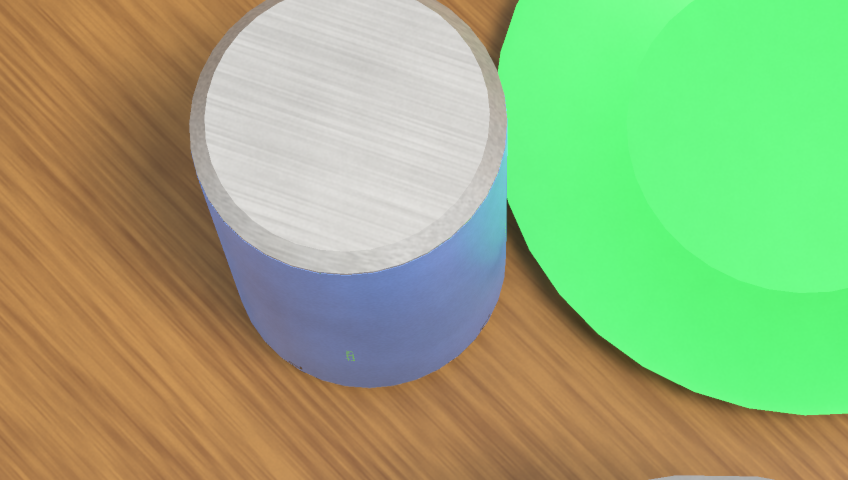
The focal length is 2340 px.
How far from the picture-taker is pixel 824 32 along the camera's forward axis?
0.657 metres

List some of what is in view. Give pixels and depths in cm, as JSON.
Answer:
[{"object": "can", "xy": [357, 182], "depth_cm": 53.4}]

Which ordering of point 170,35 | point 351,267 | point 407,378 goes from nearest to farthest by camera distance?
point 351,267 → point 407,378 → point 170,35

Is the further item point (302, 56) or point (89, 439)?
point (89, 439)

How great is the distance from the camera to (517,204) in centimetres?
63.1

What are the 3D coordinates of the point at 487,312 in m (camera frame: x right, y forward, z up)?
(0.017, 0.624, -0.019)

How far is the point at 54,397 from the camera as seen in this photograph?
2.081 ft

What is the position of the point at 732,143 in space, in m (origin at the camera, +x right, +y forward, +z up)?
(0.085, 0.647, 0.027)

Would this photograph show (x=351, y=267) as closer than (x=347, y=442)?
Yes

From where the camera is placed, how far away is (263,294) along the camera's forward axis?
574 millimetres

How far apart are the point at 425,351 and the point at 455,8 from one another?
113 millimetres

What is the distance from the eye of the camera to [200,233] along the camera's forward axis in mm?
648

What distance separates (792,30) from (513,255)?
102 mm

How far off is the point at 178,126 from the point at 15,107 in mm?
47

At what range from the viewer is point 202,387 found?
0.634 meters

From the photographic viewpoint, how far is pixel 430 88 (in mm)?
541

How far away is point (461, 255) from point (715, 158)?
120mm

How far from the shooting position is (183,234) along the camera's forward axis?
648 mm
